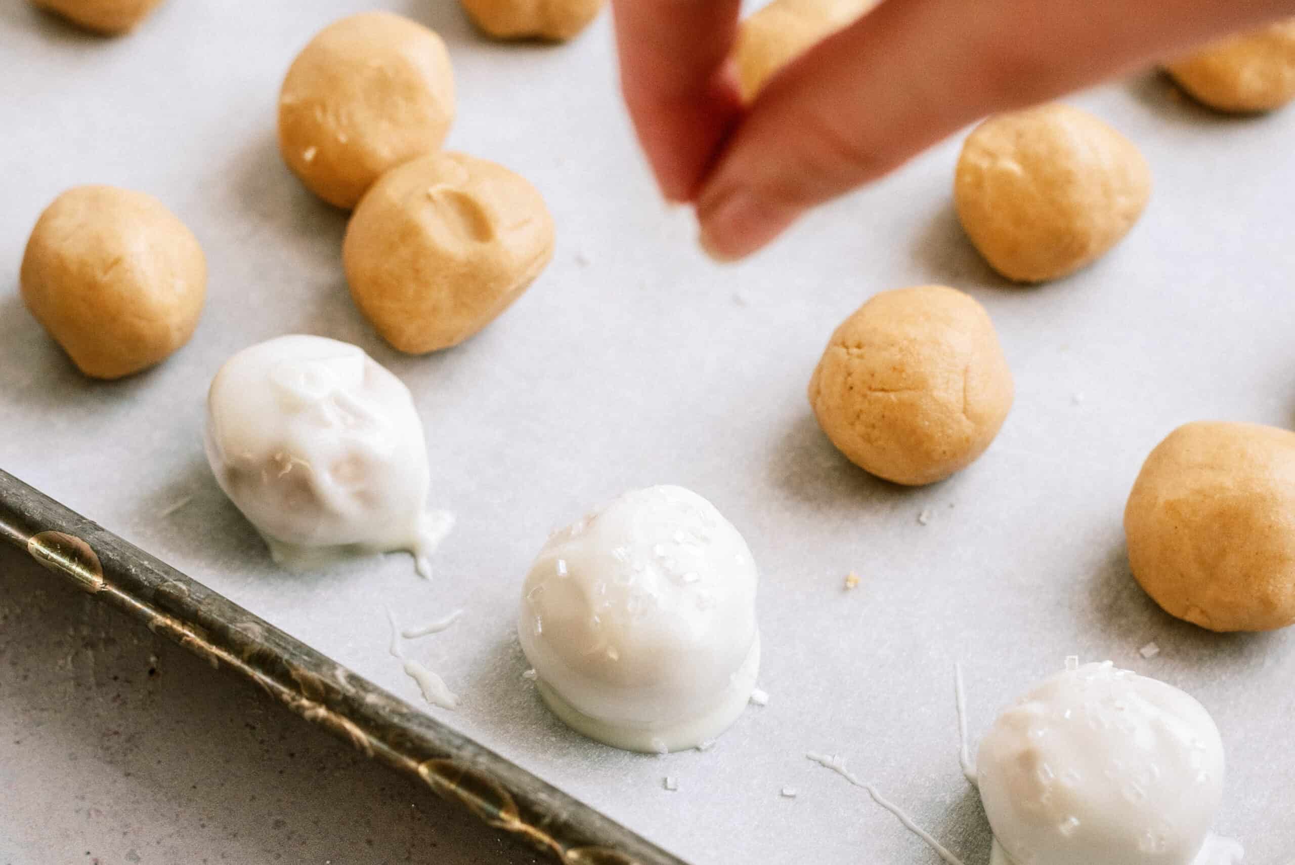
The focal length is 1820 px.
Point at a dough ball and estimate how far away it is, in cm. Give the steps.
Position in the image: (644, 622)
Endpoints: (639, 749), (651, 487)
Span in the image = √((651 - 639)² + (749 - 487)²) = 262 px
Real span ≈ 3.4 cm
Distance = focal length · real span / span in the image = 1820 · 3.4 / 262 = 23.6 cm
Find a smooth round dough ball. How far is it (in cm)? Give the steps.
Position in the image: (443, 249)
Endpoints: (360, 309), (534, 187)
Span in the image = √((534 - 360)² + (309 - 187)²) = 213 px
Real span ≈ 3.1 cm
Distance = focal length · real span / span in the image = 1820 · 3.1 / 213 = 26.5 cm
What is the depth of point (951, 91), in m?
0.17
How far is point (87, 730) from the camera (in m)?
0.24
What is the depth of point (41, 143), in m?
0.29
